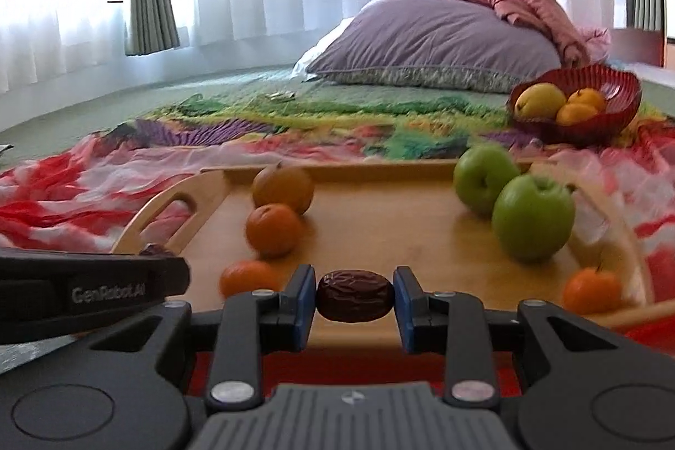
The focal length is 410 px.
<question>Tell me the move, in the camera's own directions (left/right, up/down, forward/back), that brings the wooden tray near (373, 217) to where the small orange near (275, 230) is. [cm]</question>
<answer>7.0 cm left; 0.3 cm down; 5.8 cm back</answer>
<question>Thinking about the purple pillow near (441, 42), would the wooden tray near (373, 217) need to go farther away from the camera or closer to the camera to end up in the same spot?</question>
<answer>Farther</answer>
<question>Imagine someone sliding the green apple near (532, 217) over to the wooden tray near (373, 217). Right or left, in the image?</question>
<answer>Left</answer>
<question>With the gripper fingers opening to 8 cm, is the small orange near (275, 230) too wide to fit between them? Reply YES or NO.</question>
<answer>NO</answer>
